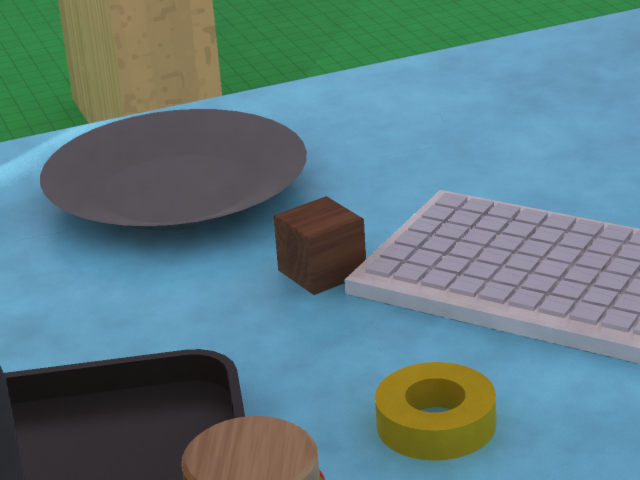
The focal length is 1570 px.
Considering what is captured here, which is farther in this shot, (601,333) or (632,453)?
(601,333)

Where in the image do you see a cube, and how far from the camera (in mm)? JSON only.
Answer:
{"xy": [319, 244], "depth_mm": 951}

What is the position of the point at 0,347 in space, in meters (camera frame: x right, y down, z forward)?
(-0.191, 0.064, 0.934)

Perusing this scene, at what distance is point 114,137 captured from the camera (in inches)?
45.26

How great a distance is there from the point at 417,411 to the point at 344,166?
340 millimetres

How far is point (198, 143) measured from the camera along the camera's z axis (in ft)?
3.779

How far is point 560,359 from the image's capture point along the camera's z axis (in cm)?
88.4

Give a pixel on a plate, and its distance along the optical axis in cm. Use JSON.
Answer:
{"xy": [173, 168], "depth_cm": 112.7}

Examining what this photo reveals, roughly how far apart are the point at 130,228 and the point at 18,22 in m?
2.539

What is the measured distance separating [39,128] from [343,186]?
1.960 meters

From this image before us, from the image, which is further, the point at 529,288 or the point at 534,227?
the point at 534,227

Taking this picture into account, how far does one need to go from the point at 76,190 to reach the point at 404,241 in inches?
9.81

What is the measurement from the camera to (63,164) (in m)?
1.110

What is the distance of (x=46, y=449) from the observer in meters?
0.834

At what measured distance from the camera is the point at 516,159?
111.4cm

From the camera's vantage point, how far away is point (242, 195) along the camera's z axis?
1082mm

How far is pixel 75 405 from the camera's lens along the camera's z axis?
0.869 meters

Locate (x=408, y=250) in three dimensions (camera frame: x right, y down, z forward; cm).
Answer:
(5.5, 0.7, 97.2)
